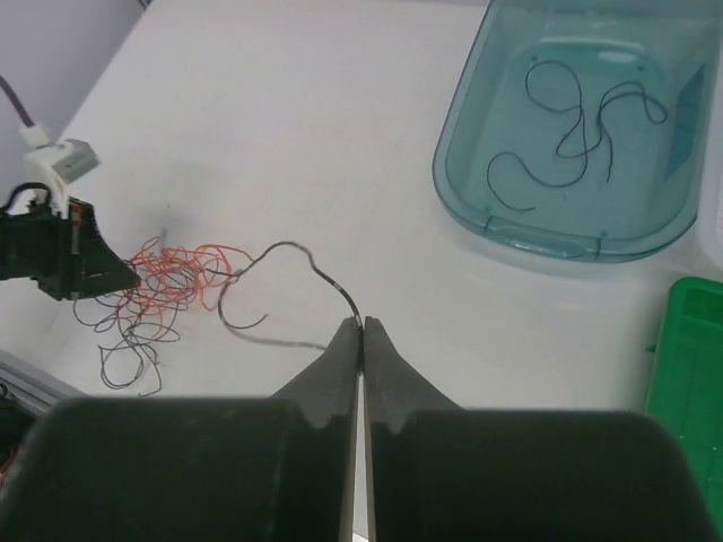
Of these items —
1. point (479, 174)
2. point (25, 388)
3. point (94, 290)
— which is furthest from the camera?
point (25, 388)

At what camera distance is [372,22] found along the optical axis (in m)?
0.704

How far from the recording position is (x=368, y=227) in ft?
1.843

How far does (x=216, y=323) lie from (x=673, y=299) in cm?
49.6

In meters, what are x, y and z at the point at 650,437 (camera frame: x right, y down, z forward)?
(0.021, 0.012, 0.032)

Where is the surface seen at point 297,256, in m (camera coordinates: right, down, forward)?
(-0.086, -0.025, 0.572)

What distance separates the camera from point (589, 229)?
489 mm

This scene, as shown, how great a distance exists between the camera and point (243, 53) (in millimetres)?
742

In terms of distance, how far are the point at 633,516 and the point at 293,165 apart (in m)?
0.633

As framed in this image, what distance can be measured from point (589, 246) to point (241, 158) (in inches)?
19.14

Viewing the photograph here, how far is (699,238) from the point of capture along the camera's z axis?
364 millimetres

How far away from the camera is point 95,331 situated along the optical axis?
58.9 centimetres

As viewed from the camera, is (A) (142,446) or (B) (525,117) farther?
(B) (525,117)

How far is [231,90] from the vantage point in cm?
71.3

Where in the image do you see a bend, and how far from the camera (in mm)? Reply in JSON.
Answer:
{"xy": [308, 253], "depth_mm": 570}

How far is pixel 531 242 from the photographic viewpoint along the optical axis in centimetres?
41.9

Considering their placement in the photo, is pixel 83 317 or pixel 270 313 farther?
pixel 83 317

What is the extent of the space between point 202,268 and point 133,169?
235mm
